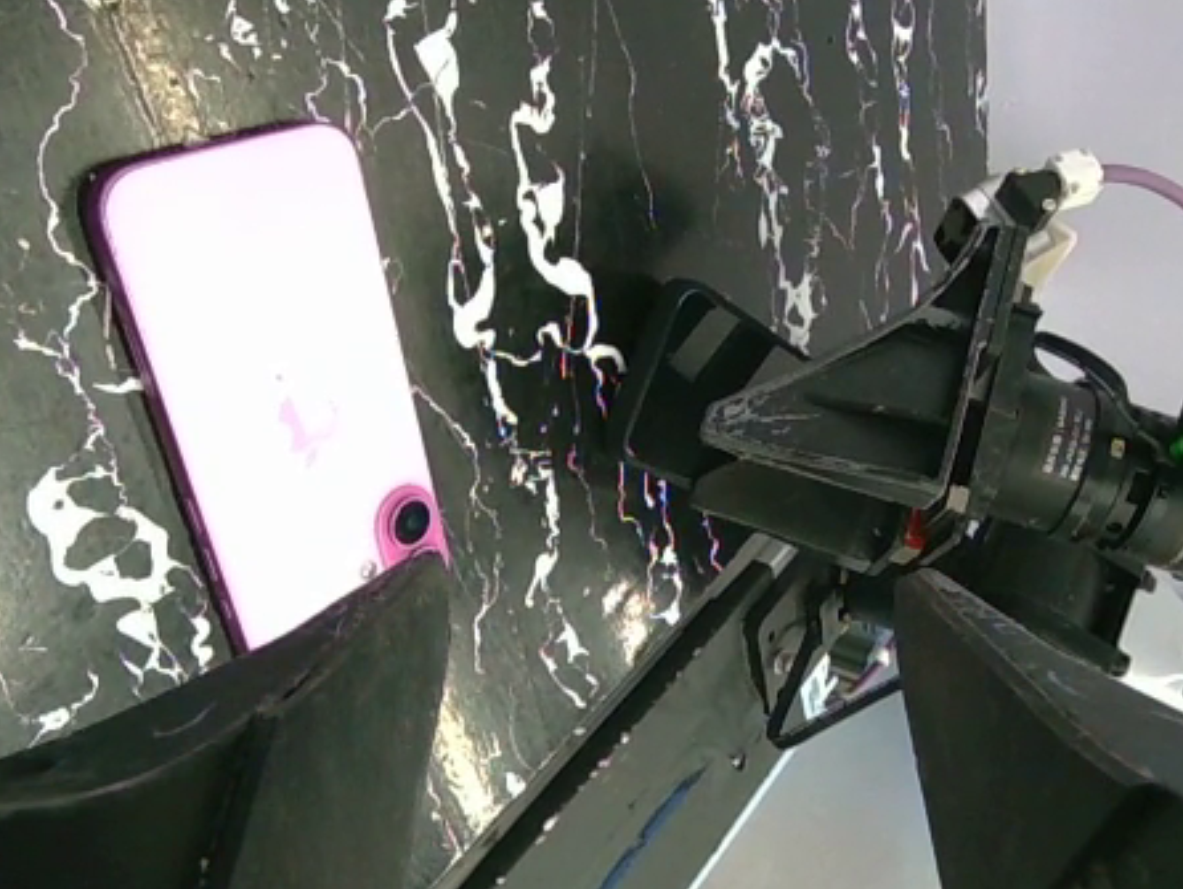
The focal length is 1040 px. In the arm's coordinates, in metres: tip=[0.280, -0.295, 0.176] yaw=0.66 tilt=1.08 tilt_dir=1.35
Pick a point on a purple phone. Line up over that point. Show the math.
Purple phone: at (242, 256)
Going straight down, the gripper lands at: (100, 422)
Error right in the picture ≈ 0.035 m
Error up in the picture ≈ 0.036 m
Picture right, in the arm's axes = (cos(yaw), sin(yaw)) = (cos(0.66), sin(0.66)) = (0.790, 0.613)
Picture up, in the arm's axes = (-sin(yaw), cos(yaw)) = (-0.613, 0.790)
Move = error right × picture right + error up × picture up = 0.035 × (0.790, 0.613) + 0.036 × (-0.613, 0.790) = (0.006, 0.050) m
New position = tip + move = (0.280, -0.295) + (0.006, 0.050) = (0.286, -0.245) m
Distance to move = √(0.006² + 0.050²) = 0.050 m
Lined up before moving (within 0.02 m)? 0.050 ≥ 0.02, so no
